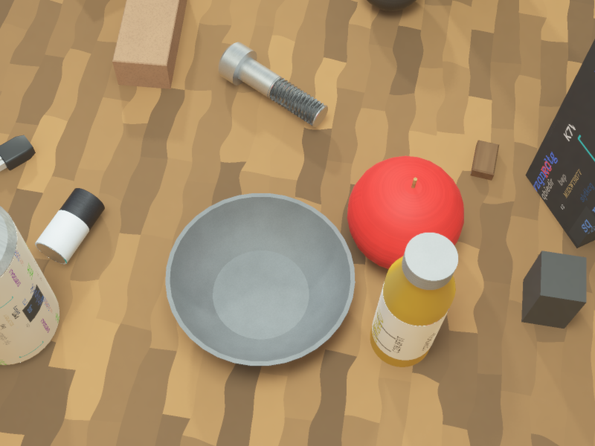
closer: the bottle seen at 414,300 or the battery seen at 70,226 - the bottle
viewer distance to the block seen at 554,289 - 56.5 centimetres
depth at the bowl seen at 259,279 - 61.1 centimetres
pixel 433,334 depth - 54.4 centimetres
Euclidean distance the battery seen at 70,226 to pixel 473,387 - 30.1 centimetres
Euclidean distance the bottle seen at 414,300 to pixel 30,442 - 26.7 centimetres
